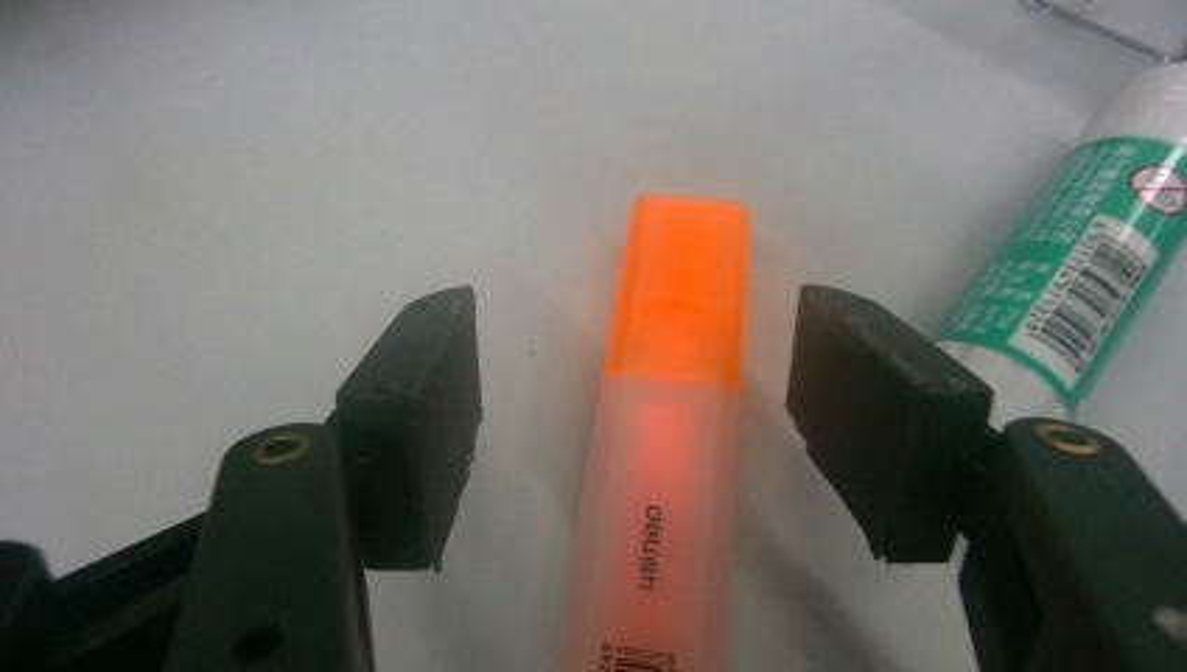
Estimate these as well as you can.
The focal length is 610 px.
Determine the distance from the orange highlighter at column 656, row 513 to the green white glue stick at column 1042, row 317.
2.7 inches.

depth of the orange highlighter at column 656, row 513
3.7 inches.

